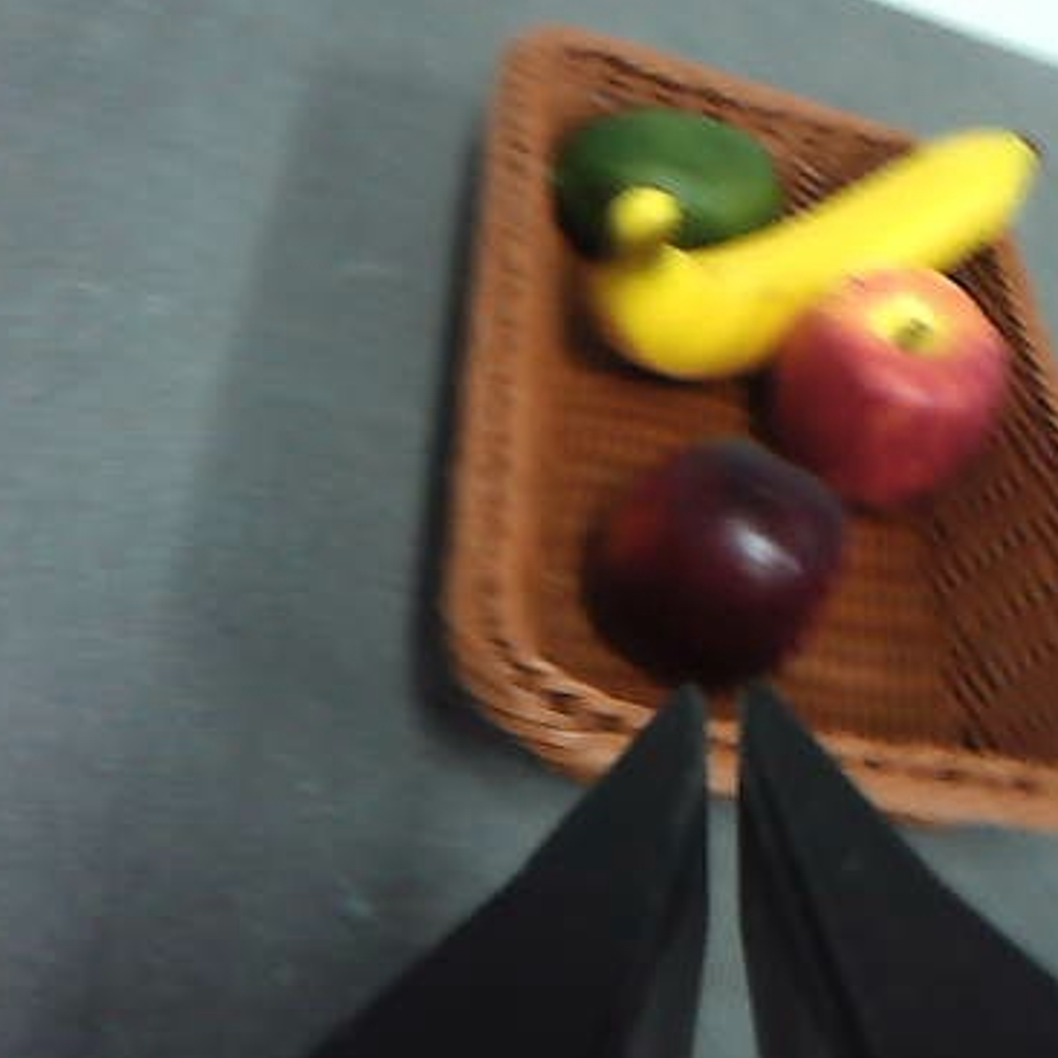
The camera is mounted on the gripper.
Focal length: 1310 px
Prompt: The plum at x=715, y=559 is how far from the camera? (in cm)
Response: 31.8 cm.

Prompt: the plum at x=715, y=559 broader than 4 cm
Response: Yes.

